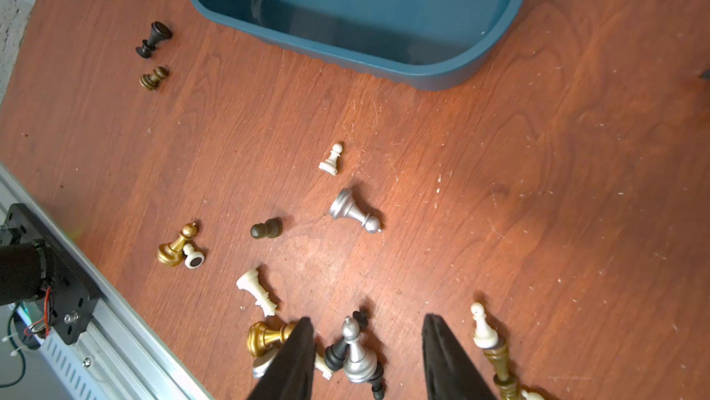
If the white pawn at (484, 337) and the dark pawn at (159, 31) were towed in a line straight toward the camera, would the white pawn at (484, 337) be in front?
Yes
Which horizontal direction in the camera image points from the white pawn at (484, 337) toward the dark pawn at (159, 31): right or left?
Left
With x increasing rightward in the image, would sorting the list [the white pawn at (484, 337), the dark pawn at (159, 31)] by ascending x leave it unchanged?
No
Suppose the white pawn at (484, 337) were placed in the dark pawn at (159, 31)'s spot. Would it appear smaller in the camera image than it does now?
Yes
